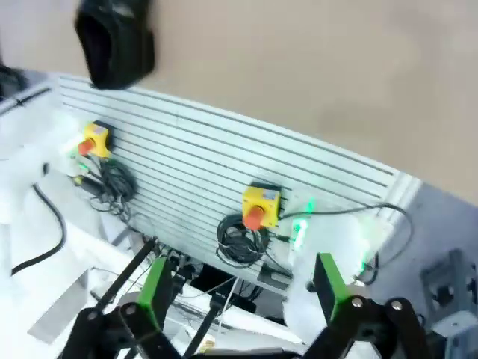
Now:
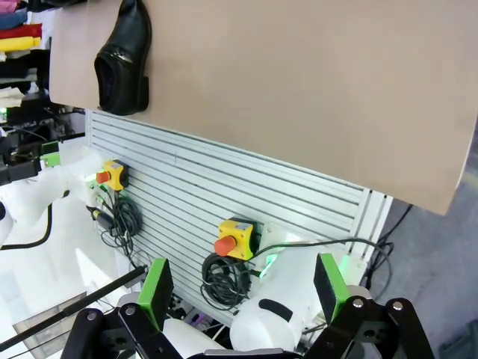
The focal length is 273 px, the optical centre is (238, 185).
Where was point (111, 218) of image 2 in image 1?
[99, 184]
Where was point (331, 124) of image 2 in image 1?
[406, 119]
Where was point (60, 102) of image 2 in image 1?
[19, 67]
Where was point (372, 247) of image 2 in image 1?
[398, 213]
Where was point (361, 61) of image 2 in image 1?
[448, 60]
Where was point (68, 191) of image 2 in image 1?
[45, 166]
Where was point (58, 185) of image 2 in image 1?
[36, 165]
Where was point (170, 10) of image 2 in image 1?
out of view
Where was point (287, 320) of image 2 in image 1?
hidden
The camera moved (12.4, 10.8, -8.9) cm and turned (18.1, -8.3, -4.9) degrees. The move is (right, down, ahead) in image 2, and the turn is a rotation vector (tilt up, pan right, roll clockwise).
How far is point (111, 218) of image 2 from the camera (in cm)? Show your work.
In image 1: (99, 184)
Lens distortion: too large to triangulate
Estimated depth ~ 97.0 cm
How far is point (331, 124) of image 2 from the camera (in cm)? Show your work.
In image 1: (406, 119)
Lens distortion: too large to triangulate
Estimated depth ~ 35.2 cm
